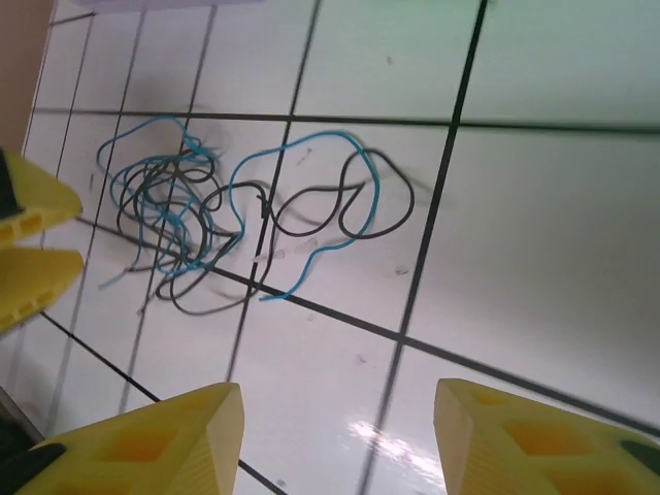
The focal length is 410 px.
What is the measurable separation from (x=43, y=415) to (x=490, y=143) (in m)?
0.433

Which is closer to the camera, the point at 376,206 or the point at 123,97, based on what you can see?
the point at 376,206

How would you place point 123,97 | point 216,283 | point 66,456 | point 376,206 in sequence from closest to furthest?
point 66,456 < point 376,206 < point 216,283 < point 123,97

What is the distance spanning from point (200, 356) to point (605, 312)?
22.0 centimetres

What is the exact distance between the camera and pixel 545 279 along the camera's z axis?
156 millimetres

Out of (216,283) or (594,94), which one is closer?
(594,94)

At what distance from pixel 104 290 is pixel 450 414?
32.9cm

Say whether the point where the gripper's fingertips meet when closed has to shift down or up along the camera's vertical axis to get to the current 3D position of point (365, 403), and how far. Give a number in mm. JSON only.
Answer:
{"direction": "down", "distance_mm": 37}

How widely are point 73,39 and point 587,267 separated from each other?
0.511 metres

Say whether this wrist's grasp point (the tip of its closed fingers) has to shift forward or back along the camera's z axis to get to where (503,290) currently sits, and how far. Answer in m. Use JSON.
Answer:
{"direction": "forward", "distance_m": 0.071}

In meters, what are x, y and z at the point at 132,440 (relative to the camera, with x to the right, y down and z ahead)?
(-0.034, 0.033, 0.070)

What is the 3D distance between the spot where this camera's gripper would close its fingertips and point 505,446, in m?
0.040

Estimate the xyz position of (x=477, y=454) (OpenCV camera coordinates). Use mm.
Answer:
(25, 34, 68)

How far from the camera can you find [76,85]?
41.0 cm

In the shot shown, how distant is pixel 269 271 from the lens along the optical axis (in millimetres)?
235

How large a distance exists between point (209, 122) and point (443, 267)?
0.194 meters

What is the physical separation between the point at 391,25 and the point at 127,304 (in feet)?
0.876

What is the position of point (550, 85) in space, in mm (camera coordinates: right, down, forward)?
(89, -67, 163)

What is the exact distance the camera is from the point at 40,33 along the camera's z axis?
0.477 metres

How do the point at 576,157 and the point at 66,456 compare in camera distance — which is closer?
the point at 66,456

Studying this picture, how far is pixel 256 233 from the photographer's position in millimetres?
245

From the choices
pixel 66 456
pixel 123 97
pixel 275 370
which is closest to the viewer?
pixel 66 456

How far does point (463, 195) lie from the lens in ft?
0.582

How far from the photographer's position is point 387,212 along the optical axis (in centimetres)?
19.7

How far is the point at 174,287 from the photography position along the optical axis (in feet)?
0.929

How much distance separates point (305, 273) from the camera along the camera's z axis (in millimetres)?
221

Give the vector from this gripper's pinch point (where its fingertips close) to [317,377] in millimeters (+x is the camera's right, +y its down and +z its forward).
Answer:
(-9, 30, 116)
